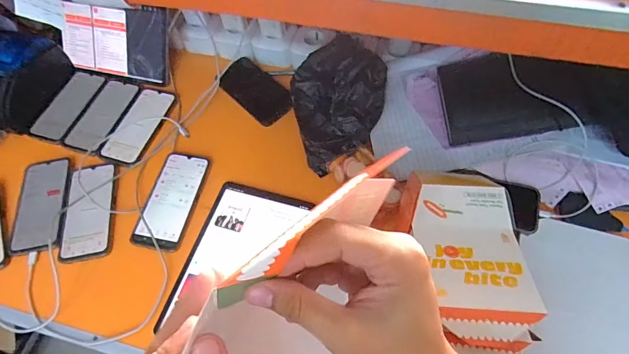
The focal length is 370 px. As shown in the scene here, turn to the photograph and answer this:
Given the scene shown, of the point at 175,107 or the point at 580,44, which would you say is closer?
the point at 580,44

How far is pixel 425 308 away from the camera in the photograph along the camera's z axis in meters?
0.19

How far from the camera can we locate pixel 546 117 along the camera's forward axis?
1.847ft

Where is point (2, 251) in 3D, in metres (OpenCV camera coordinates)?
(-0.492, 0.118, 0.590)

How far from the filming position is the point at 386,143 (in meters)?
0.62

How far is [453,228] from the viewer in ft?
1.35

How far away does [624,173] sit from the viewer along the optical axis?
529 millimetres

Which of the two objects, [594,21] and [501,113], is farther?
[501,113]

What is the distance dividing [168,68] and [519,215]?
0.68 meters

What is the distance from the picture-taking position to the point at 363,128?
0.62m

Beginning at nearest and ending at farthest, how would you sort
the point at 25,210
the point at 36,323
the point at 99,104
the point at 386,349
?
1. the point at 386,349
2. the point at 36,323
3. the point at 25,210
4. the point at 99,104

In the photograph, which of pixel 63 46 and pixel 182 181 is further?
pixel 63 46

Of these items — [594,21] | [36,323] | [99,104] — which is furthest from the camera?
[99,104]

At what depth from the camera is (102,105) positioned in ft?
2.34

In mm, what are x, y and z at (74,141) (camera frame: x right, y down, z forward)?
(-436, -64, 680)

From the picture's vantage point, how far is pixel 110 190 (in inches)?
24.65

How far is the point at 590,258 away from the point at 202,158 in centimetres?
60.9

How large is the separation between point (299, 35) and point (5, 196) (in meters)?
0.59

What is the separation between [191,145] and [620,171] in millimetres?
669

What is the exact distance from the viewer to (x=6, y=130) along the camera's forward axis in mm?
685

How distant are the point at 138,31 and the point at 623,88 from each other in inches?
31.66

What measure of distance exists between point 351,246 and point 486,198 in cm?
28.0

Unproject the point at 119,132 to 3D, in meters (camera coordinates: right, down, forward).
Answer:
(-0.360, -0.082, 0.690)
